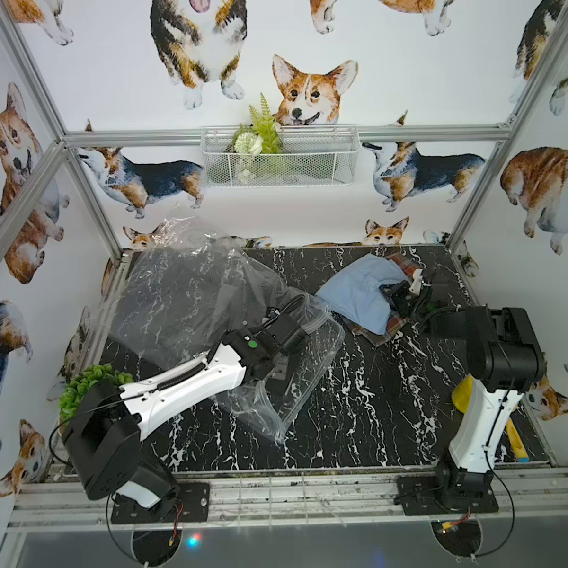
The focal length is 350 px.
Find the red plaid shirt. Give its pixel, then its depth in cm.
(409, 269), 114.1 cm
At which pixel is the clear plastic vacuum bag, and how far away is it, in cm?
(194, 284), 114.8 cm
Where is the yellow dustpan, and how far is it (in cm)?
(515, 443), 81.6 cm
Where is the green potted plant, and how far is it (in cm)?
(104, 373), 75.9 cm
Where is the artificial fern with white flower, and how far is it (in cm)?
(255, 144), 83.0 cm
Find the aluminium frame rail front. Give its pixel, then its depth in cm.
(557, 494), 77.7 cm
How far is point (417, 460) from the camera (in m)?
0.807
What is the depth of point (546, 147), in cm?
86.6
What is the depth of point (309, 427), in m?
0.858
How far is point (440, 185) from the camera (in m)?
1.101
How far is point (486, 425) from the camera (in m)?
0.607
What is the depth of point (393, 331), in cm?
101.3
